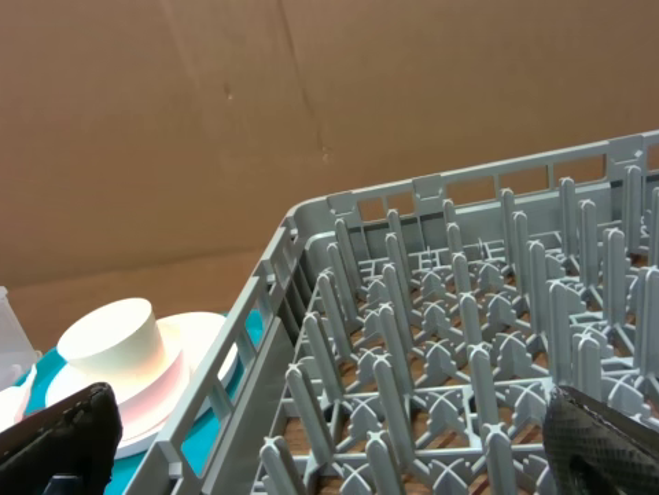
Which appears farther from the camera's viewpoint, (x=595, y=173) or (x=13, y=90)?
(x=13, y=90)

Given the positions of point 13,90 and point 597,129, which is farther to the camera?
point 13,90

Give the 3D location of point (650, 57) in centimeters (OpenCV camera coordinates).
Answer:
(34.8, -20.6, 47.7)

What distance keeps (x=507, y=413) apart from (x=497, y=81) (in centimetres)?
38.5

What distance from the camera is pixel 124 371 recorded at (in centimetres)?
34.6

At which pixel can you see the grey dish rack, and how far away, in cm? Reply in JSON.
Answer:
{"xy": [512, 316], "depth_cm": 36.4}

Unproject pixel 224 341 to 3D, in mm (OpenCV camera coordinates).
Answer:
(-69, 62, 292)

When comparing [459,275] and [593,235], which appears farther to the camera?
[593,235]

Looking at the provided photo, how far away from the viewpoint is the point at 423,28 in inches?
19.94

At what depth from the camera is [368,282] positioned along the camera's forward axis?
478 mm

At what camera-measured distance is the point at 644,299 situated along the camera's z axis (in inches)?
10.67

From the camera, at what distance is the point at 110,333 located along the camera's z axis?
35.3 centimetres

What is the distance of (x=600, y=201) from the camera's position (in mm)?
427

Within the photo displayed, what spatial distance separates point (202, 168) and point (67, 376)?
1.145ft

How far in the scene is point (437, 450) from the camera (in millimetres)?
265

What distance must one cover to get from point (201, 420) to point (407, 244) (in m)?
0.275

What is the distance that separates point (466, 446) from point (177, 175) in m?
0.544

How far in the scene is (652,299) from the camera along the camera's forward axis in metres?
0.268
